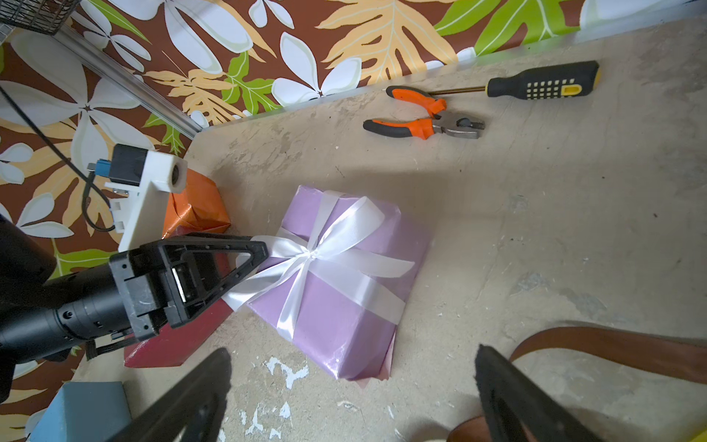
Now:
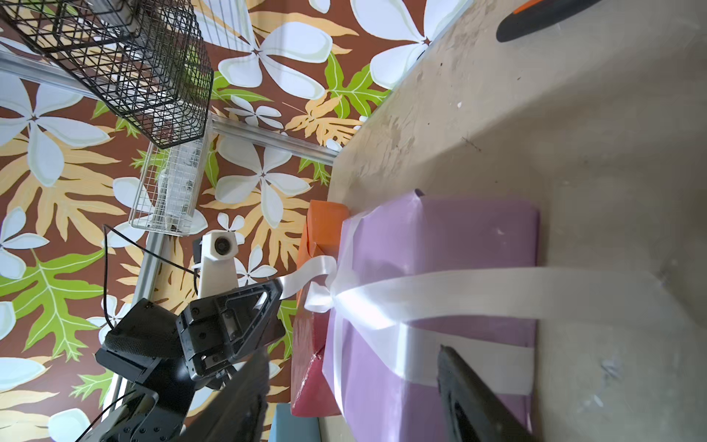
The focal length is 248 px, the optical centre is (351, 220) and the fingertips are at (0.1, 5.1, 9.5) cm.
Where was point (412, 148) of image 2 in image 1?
[299, 159]
